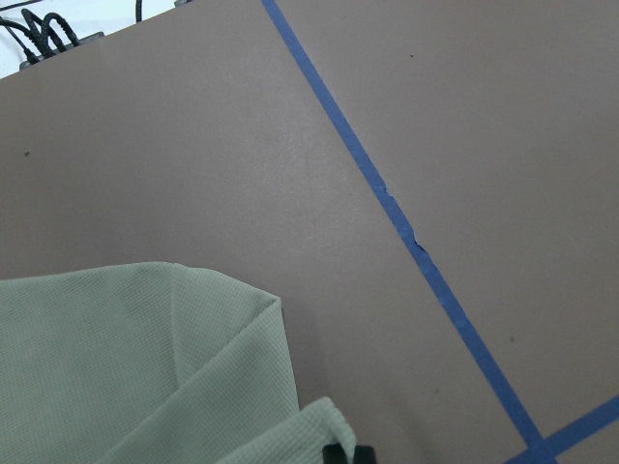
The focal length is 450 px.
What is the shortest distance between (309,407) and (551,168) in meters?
0.236

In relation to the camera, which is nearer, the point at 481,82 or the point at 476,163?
the point at 476,163

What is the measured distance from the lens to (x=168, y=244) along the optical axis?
29.3 cm

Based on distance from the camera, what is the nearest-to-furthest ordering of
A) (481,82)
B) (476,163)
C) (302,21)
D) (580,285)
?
(580,285)
(476,163)
(481,82)
(302,21)

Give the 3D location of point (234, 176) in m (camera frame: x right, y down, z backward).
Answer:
(-0.053, -0.038, -0.311)

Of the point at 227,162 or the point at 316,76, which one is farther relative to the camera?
the point at 316,76

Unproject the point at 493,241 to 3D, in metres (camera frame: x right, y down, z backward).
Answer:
(0.117, 0.007, -0.287)

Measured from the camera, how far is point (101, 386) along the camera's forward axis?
26.2 centimetres

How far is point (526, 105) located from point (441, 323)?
0.568 ft

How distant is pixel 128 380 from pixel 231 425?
0.069m

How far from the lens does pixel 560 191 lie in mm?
297

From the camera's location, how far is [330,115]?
12.85 inches

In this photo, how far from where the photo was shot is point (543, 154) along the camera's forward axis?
0.307 meters

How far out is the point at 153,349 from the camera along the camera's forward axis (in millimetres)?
266

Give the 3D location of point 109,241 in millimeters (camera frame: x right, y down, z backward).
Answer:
(-133, 7, -295)

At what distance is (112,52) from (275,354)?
0.896 feet

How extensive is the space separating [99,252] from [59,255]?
0.027m

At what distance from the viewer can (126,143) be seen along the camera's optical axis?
0.325m

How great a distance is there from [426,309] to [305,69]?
200 mm

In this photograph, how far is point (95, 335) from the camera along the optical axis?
0.273 m

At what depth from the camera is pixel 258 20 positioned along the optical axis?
36.2 centimetres

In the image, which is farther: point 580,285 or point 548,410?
point 580,285

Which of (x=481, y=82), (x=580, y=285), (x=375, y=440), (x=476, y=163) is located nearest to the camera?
(x=375, y=440)
